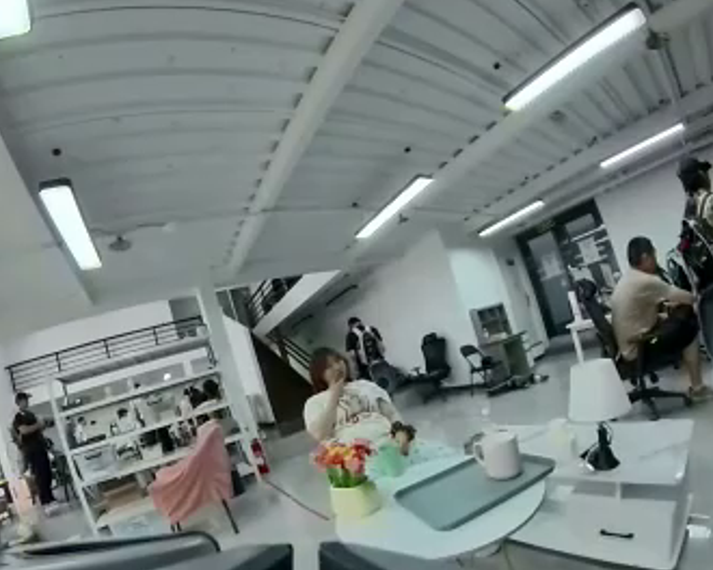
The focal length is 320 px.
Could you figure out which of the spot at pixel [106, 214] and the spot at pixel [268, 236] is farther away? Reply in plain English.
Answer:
The spot at pixel [268, 236] is the more distant one.
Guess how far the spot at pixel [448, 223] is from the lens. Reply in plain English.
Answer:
5.80 m or so.
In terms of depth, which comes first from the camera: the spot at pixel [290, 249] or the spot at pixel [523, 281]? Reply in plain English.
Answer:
The spot at pixel [290, 249] sits closer.
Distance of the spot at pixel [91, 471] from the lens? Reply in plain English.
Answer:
Somewhere near 2.30 m.
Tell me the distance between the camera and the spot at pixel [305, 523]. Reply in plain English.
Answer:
The spot at pixel [305, 523] sits about 1.98 m away.
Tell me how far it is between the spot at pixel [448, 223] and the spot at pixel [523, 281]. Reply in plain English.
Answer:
My estimate is 1.80 m.
